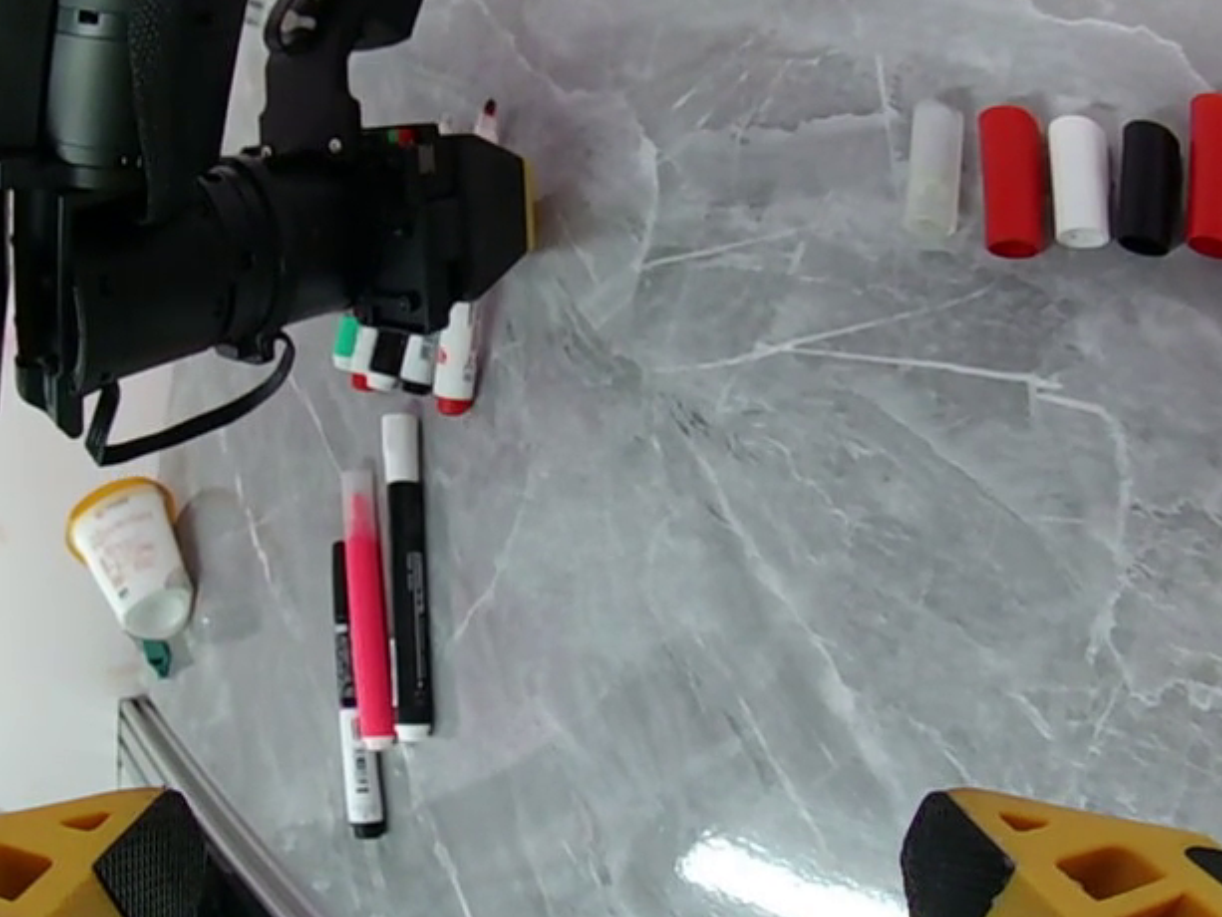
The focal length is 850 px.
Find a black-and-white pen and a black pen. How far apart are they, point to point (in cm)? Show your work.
Black-and-white pen: pixel (363, 772), depth ≈ 36.2 cm
Black pen: pixel (401, 431), depth ≈ 37.5 cm
Gap in the image plane ≈ 15.8 cm
Depth gap = 37.5 - 36.2 = 1.3 cm
Total distance = sqrt(gap in the image plane^2 + depth gap^2) = sqrt(15.8^2 + 1.3^2) = 15.9 cm
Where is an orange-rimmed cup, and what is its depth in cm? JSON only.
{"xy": [118, 527], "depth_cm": 57.6}
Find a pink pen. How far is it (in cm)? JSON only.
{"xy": [363, 553], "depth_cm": 38.8}
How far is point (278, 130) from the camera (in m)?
0.265
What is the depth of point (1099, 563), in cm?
16.6
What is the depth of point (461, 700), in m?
0.334
